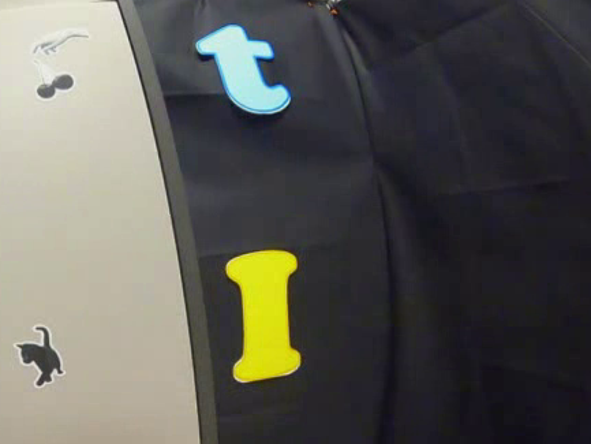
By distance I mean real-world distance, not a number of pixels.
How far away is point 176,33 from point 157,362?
94.8cm

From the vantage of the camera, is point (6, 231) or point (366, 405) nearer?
point (6, 231)

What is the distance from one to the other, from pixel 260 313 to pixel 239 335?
0.240 feet

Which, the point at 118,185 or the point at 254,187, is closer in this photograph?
the point at 118,185

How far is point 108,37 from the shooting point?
39.4 cm

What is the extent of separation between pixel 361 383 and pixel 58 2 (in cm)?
112.1

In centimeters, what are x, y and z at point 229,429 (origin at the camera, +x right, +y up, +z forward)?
(-11.5, -54.3, 93.0)

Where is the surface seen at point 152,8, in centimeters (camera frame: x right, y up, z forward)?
(-29.3, 64.0, 99.9)

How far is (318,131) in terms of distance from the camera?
1118mm

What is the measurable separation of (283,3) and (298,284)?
35.28 inches

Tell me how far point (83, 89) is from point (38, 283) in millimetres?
217

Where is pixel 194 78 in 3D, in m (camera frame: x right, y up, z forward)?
(-0.206, 0.387, 0.988)

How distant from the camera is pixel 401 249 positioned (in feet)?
3.73

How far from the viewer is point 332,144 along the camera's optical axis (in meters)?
1.13

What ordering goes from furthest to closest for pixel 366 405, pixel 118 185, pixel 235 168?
pixel 366 405 > pixel 235 168 > pixel 118 185

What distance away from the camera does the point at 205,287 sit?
936mm

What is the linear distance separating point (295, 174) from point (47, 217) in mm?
776

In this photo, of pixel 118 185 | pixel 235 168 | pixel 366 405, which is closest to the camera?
pixel 118 185

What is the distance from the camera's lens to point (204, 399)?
0.39 metres

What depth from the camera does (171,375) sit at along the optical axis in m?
0.37

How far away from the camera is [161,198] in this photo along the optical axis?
38.9cm

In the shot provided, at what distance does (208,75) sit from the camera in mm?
1005
